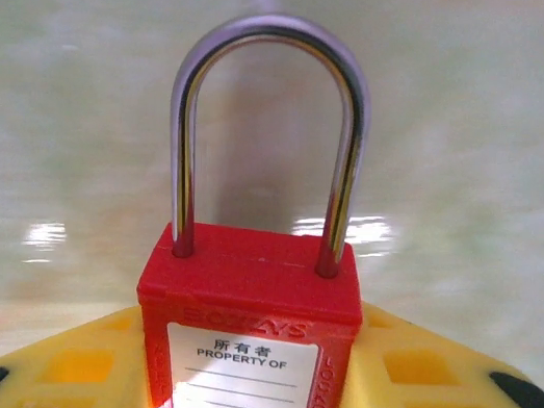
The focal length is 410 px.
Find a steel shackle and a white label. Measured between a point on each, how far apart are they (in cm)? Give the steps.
Steel shackle: pixel (291, 30), depth ≈ 6.1 cm
White label: pixel (242, 379), depth ≈ 7.8 cm
Offset across the image ≈ 6.1 cm
Depth offset = 7.8 - 6.1 = 1.7 cm
Straight-line distance = √(offset across the image² + depth offset²) = √(6.1² + 1.7²) = 6.3 cm
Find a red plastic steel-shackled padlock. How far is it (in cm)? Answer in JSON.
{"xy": [252, 330], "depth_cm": 7.1}
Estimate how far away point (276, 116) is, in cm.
8.8
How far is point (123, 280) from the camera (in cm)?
9.9
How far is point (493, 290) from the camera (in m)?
0.13
